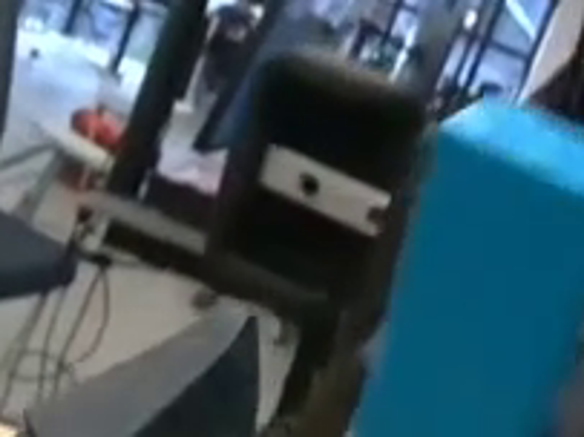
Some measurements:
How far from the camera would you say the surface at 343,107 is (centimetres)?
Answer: The depth of the surface at 343,107 is 22.6 centimetres.
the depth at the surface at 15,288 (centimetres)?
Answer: The surface at 15,288 lies at roughly 225.7 centimetres from the camera.
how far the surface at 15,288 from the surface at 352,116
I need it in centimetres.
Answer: A straight line from the surface at 15,288 to the surface at 352,116 would be 213.4 centimetres long.
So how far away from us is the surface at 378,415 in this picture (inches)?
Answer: The distance from the camera to the surface at 378,415 is 5.4 inches.
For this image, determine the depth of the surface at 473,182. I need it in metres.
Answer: Relative to the camera, the surface at 473,182 sits at a depth of 0.117 metres.
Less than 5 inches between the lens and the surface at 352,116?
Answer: No.
